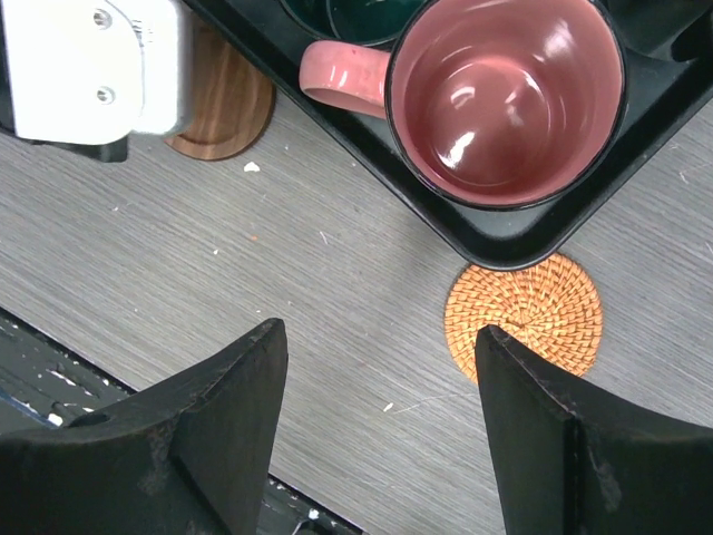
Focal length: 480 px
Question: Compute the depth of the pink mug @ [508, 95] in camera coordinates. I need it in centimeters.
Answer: 27.4 cm.

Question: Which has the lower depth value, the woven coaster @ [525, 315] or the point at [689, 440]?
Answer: The point at [689, 440].

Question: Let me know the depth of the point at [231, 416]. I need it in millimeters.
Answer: 99 mm.

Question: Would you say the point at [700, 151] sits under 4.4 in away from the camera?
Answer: No.

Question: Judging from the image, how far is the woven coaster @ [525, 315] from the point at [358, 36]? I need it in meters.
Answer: 0.198 m.

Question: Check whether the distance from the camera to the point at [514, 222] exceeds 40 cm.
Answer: No.

